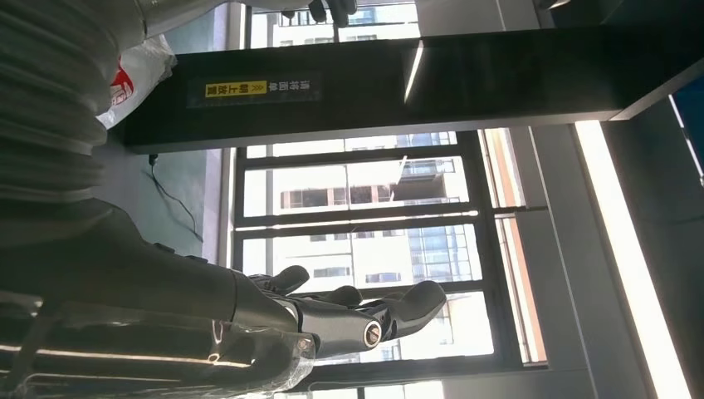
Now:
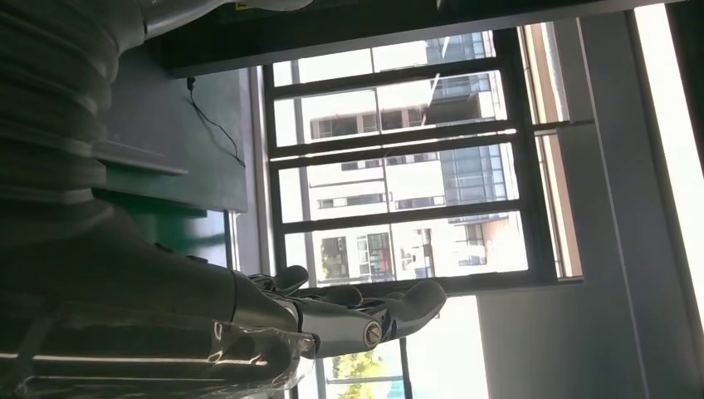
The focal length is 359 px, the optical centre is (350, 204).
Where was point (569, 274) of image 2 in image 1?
[534, 359]
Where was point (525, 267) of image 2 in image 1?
[490, 350]
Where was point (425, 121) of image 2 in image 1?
[393, 198]
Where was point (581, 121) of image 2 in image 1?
[536, 207]
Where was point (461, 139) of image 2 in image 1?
[427, 218]
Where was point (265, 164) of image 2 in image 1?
[230, 233]
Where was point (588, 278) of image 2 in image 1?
[552, 364]
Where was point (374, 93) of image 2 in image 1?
[344, 169]
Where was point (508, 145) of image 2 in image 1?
[471, 226]
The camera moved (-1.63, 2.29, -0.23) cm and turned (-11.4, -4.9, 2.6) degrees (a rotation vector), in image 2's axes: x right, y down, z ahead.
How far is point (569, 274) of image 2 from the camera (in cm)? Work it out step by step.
Match in image 1: (534, 359)
Lens distortion: small
Without the rotation = (534, 359) rotated by (11.4, 4.9, -2.6) degrees = (567, 276)
Parallax in x = 567 - 569 = -2 px, too small to triangulate
Depth by eye ≈ 267.0 cm
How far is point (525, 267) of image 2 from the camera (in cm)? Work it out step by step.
Match in image 1: (490, 350)
Lens distortion: small
Without the rotation = (490, 350) rotated by (11.4, 4.9, -2.6) degrees = (522, 269)
Parallax in x = 522 - 525 = -3 px, too small to triangulate
Depth by eye ≈ 274.4 cm
